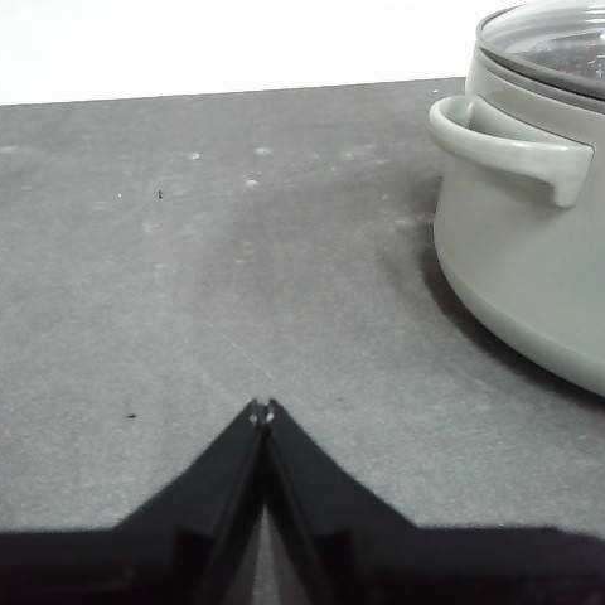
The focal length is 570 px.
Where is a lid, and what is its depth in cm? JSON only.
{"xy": [594, 49], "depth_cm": 33.8}
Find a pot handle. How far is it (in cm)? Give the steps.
Location: (560, 160)
Opposite edges: (430, 112), (584, 181)
Size in pixels = sqrt((584 - 430)^2 + (181 - 112)^2) = 169 px
Physical size ≈ 6.6 cm
Depth = focal length * physical size / size in pixels = 570 * 6.6 / 169 = 22.3 cm
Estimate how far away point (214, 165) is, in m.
0.519
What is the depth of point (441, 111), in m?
0.246
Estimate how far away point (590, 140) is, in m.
0.209
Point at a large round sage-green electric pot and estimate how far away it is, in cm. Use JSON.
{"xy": [546, 217], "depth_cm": 23.2}
